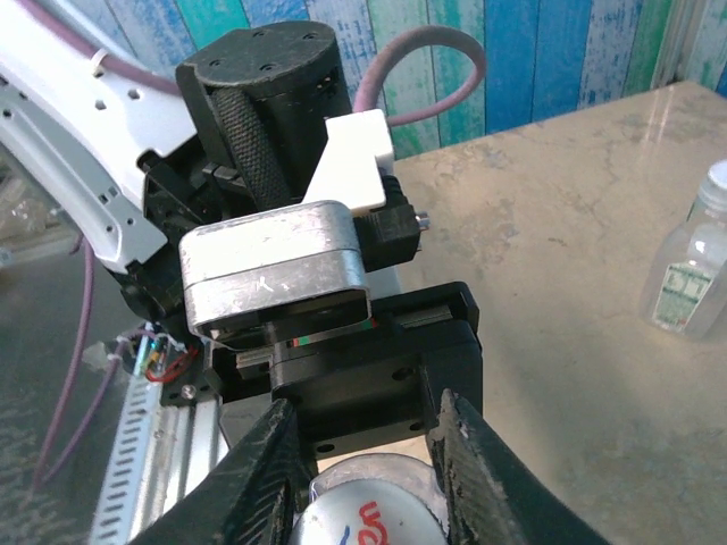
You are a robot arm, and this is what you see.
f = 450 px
Measured from the camera, the spot at pixel (368, 153) is 119 mm away.
Along the camera's viewing axis, the spot at pixel (495, 445) is 70 mm out.
The Euclidean distance from the spot at pixel (368, 153) to the spot at pixel (399, 81) measures 623 mm.
The depth of the spot at pixel (78, 257) is 694 mm.
